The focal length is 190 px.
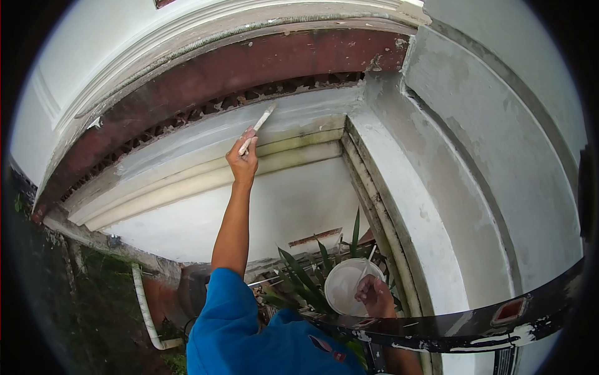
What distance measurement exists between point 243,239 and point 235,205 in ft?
0.265

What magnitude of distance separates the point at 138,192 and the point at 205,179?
341 millimetres

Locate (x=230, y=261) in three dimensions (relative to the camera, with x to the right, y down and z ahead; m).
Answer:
(-0.153, 0.148, 0.383)

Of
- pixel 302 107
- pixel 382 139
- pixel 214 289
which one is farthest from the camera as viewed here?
pixel 302 107

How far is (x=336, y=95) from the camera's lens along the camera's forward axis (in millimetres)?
566

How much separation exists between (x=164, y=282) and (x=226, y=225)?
1.747 m

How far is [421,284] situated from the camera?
35.1 cm

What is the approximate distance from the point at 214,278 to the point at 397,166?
0.510 metres

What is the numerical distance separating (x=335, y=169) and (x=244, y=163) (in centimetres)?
61.1

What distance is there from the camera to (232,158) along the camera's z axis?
40.9 cm

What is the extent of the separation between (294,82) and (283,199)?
728mm

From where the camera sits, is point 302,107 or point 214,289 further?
point 302,107

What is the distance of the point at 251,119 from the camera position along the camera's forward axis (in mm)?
553

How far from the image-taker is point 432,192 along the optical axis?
39.7 centimetres

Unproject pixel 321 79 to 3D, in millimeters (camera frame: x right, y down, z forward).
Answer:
(66, -349, 506)

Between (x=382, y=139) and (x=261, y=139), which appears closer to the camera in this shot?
(x=382, y=139)

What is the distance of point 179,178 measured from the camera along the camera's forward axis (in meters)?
0.645

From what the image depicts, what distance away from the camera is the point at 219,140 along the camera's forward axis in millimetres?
561

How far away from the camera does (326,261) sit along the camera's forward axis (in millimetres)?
947

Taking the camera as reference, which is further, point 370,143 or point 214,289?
point 370,143

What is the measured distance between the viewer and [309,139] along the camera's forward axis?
650mm

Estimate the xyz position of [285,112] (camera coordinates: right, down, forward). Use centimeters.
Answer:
(-4.5, -26.0, 57.4)

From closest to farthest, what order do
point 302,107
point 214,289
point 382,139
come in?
point 214,289, point 382,139, point 302,107
